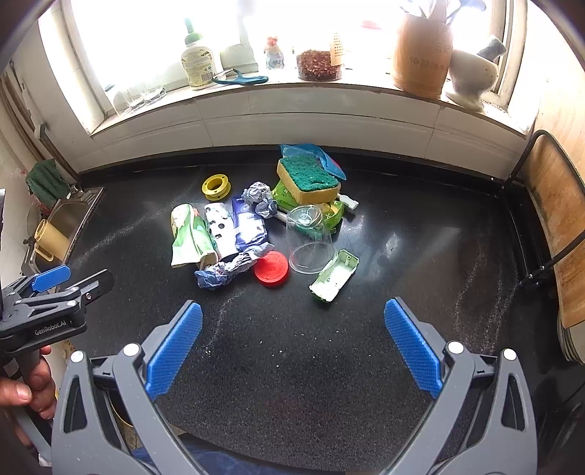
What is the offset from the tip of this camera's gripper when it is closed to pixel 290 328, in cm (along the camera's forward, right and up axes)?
(15.2, -0.6, -8.0)

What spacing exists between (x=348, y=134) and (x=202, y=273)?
0.33 meters

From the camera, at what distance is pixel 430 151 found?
0.34 meters

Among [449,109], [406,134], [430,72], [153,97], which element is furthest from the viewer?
[153,97]

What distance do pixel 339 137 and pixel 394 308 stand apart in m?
0.35

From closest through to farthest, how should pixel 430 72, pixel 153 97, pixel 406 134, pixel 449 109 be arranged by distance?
pixel 430 72, pixel 449 109, pixel 406 134, pixel 153 97

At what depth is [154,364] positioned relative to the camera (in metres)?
0.06

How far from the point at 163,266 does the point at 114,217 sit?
0.26 m

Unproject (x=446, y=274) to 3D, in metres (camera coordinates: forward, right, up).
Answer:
(0.287, 0.237, -0.055)

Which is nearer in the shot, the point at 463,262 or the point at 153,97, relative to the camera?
the point at 463,262

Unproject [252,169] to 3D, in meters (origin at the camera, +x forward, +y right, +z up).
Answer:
(0.442, -0.085, 0.145)

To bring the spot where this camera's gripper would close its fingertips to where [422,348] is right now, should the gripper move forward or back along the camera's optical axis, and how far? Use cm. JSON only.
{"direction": "back", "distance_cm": 5.8}

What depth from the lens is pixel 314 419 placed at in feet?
0.70

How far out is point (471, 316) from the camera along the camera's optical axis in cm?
24.8

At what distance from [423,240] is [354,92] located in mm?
260

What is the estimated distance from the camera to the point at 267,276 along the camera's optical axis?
0.999ft

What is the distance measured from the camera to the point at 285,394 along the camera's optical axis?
23.5 cm

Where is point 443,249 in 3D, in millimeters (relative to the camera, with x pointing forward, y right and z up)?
(308, 245, -16)

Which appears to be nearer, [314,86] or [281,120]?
[314,86]

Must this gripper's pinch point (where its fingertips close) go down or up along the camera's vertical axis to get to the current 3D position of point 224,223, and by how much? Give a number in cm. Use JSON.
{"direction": "up", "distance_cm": 6.4}

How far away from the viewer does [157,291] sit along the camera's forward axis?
1.064ft

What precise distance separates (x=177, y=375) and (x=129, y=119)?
21.74 inches

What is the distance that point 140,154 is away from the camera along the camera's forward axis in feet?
1.57

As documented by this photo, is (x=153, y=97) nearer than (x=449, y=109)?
No

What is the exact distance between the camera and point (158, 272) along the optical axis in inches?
13.50

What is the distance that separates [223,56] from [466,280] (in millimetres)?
590

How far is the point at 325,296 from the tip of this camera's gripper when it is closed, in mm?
154
